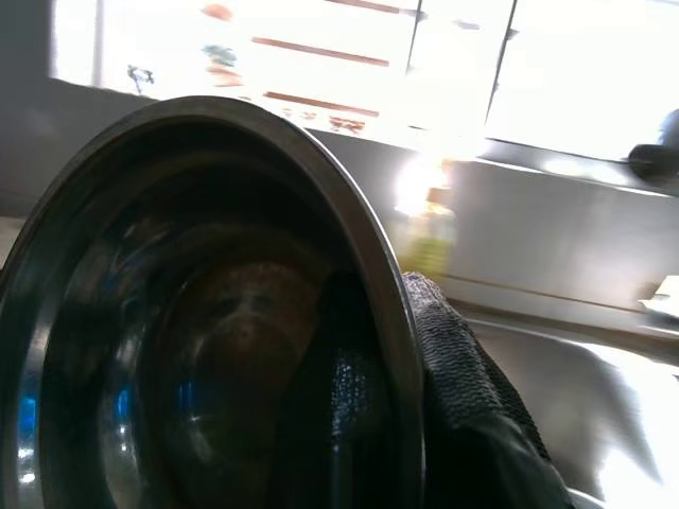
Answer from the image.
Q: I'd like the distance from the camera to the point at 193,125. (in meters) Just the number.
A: 0.096
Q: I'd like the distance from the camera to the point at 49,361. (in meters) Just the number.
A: 0.130
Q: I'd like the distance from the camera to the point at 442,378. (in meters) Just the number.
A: 0.061
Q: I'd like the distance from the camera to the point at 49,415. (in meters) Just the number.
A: 0.128
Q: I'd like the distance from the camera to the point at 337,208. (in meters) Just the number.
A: 0.069
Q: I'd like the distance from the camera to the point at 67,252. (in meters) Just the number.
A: 0.126
